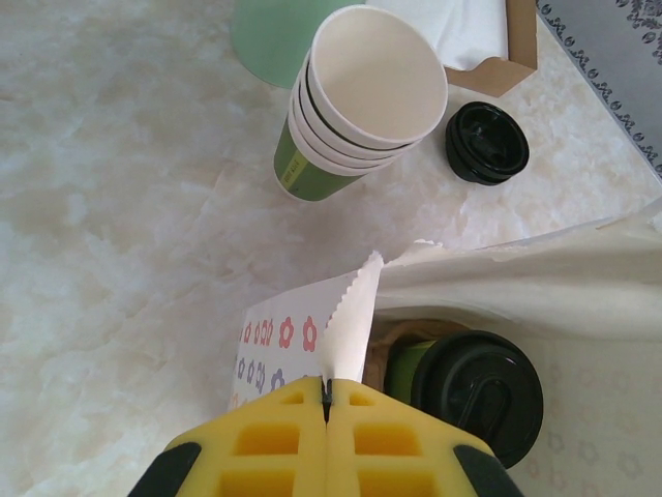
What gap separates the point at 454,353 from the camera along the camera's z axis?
255mm

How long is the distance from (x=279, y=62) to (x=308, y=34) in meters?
0.047

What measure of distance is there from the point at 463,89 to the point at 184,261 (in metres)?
0.363

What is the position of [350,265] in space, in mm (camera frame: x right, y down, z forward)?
(24, 13, 378)

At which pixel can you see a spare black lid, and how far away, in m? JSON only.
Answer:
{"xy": [486, 142], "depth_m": 0.435}

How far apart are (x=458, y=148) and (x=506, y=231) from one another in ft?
0.359

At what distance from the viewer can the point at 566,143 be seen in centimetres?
50.6

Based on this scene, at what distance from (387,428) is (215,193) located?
308 millimetres

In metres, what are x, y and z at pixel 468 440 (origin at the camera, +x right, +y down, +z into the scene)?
(0.024, 0.031, 0.066)

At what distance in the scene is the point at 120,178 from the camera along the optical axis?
32.6cm

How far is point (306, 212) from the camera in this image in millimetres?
373

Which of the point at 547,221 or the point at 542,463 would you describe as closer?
the point at 542,463

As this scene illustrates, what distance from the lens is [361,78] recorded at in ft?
0.930

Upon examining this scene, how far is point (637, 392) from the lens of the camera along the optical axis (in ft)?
0.773

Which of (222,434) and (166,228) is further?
(166,228)

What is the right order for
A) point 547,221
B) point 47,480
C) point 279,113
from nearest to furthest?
point 47,480 < point 279,113 < point 547,221

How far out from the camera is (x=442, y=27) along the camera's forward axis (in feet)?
1.462

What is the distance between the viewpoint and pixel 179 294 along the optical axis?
0.323m
